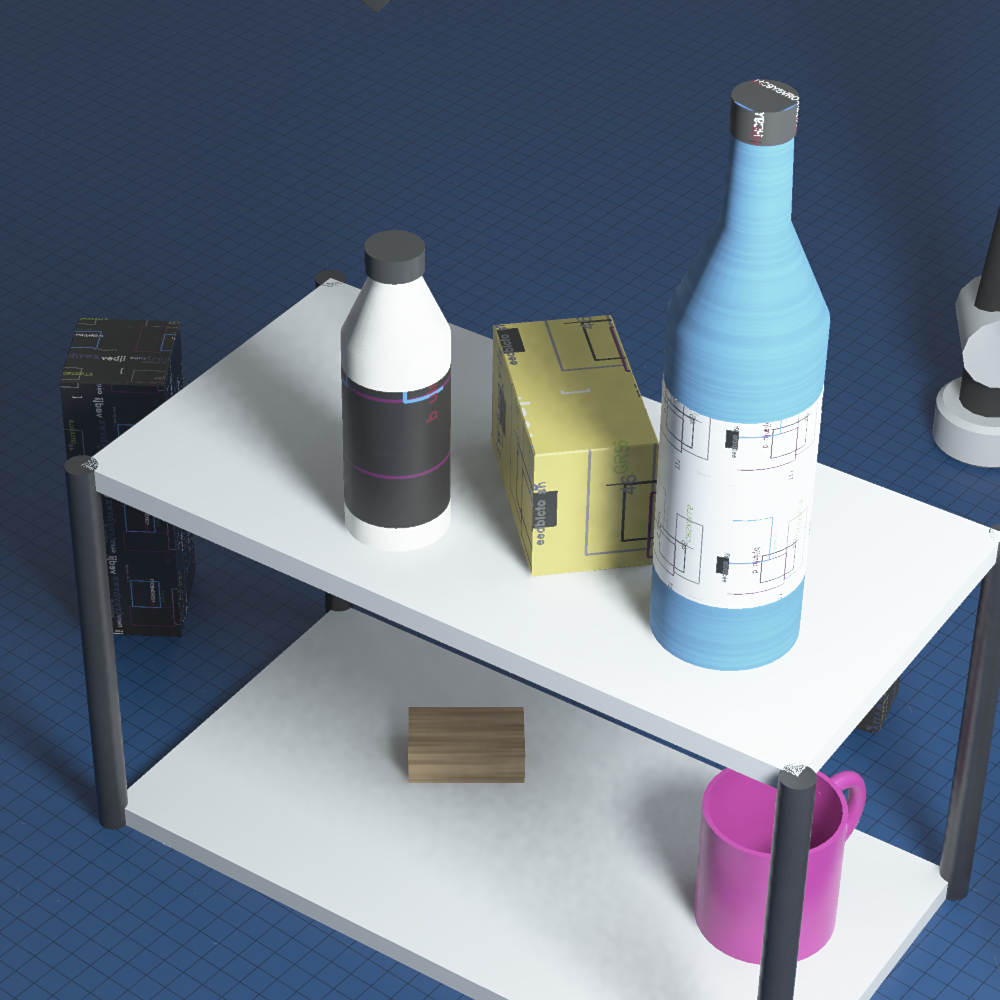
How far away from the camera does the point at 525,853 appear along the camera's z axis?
65.69 inches

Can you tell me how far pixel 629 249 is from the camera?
2224 mm

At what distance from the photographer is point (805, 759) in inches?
53.86

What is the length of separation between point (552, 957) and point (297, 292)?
724mm

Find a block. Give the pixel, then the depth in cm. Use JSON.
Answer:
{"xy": [466, 745], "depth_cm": 170.8}

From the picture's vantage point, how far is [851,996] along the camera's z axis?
5.189 feet

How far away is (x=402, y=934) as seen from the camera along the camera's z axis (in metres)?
1.615

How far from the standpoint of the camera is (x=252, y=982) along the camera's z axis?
1603 millimetres

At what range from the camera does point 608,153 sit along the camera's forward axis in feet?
7.681

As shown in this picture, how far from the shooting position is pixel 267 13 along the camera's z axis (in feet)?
8.298

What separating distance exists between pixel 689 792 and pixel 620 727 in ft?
0.229

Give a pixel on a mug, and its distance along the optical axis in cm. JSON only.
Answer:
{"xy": [746, 871], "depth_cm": 156.1}

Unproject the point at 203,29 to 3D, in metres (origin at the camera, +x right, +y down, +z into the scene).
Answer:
(-0.259, -0.411, 2.504)

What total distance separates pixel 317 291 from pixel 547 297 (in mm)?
499

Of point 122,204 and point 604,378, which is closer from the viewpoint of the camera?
point 604,378

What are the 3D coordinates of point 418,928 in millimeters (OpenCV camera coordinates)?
(-46, 242, 1619)

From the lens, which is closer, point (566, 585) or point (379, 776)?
point (566, 585)

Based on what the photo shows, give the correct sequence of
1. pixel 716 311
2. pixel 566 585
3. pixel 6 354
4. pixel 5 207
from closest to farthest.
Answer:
pixel 716 311
pixel 566 585
pixel 6 354
pixel 5 207

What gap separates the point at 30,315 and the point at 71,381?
0.429 metres
